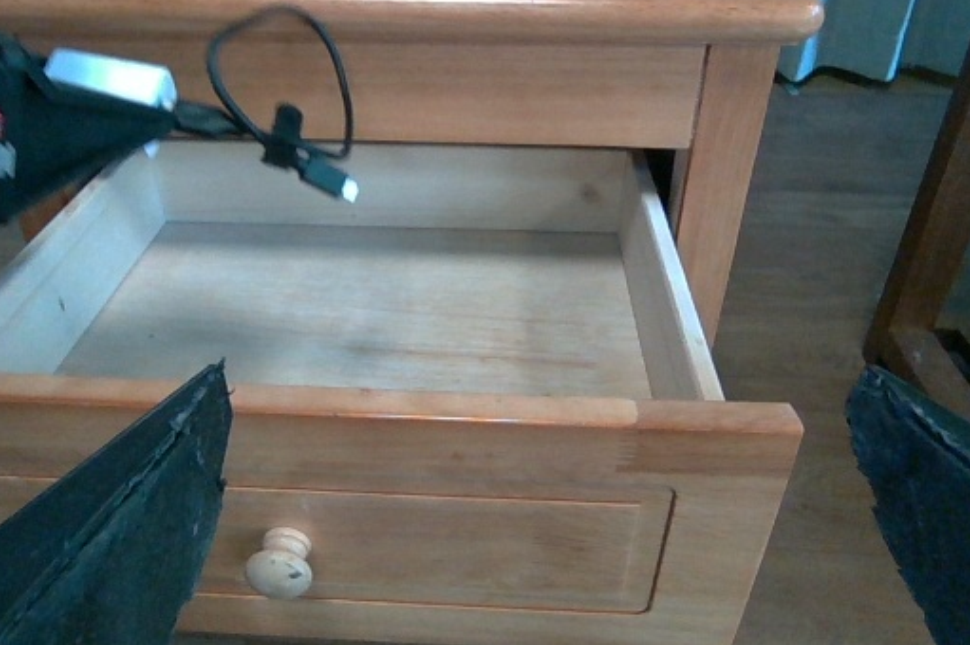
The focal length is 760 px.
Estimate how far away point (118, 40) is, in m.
0.40
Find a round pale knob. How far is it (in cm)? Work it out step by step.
Position in the image: (279, 573)
Edge pixels: (247, 563), (306, 563)
Size in the image = 306 − 247 = 59 px
Actual size ≈ 2.2 cm
Depth = focal length × actual size / size in the image = 760 × 2.2 / 59 = 28.3 cm
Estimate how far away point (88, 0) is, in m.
0.39
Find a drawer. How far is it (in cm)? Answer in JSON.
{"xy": [503, 446], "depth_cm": 26.2}
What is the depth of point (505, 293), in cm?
48.8
